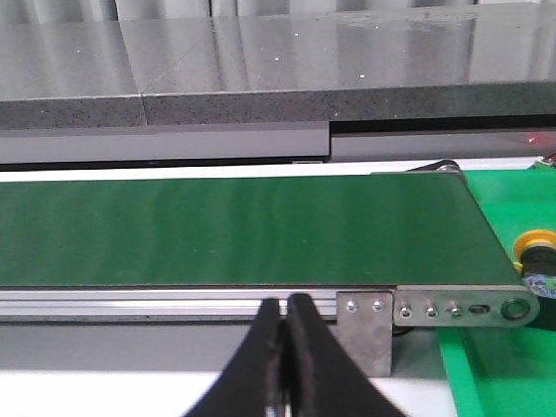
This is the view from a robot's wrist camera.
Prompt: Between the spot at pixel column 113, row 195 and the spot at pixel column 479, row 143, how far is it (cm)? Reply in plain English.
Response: Best guess: 42.8 centimeters.

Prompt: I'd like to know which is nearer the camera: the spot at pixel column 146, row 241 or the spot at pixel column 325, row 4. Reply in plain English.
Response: The spot at pixel column 146, row 241 is nearer.

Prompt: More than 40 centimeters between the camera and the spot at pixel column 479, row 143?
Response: yes

